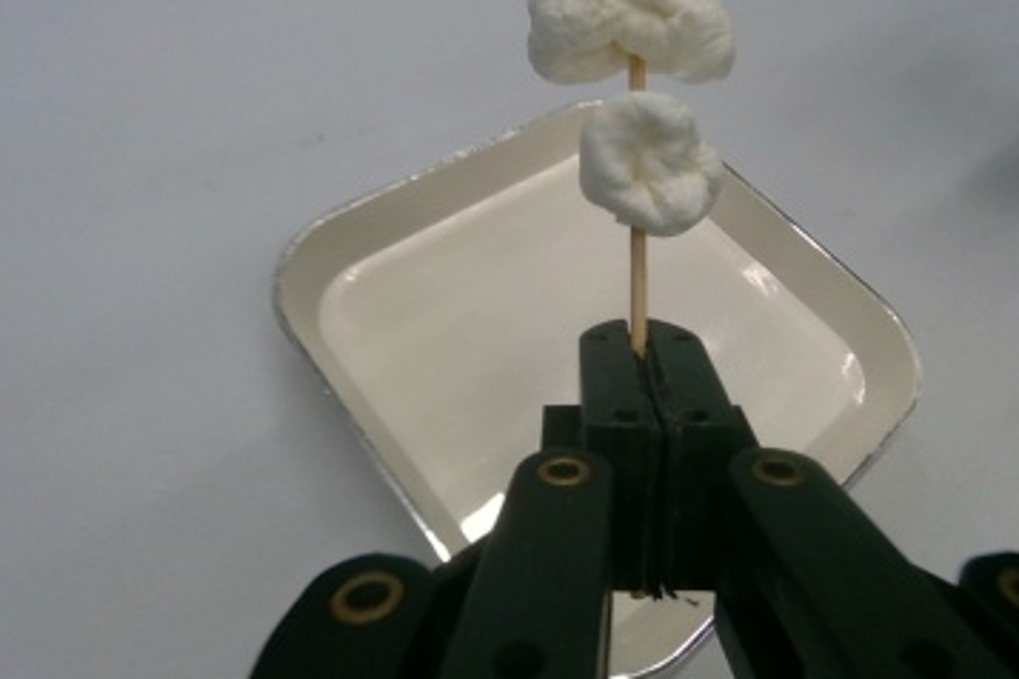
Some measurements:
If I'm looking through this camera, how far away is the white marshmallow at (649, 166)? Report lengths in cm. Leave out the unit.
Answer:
9.6
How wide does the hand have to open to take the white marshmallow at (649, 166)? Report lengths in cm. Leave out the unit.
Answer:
2.3
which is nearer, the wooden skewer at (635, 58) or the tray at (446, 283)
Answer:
wooden skewer
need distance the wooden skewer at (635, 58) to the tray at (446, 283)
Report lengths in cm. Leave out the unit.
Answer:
10.4
